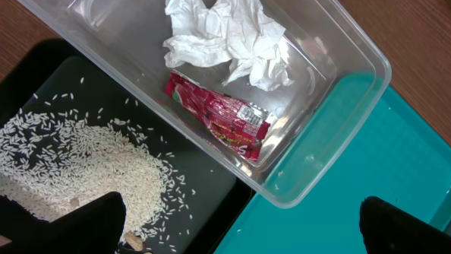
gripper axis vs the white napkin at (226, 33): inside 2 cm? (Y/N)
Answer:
N
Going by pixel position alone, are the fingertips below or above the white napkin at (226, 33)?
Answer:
below
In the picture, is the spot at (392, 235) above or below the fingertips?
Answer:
below
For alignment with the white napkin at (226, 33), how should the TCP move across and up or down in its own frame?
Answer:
left: 1.8 cm, then up: 3.9 cm
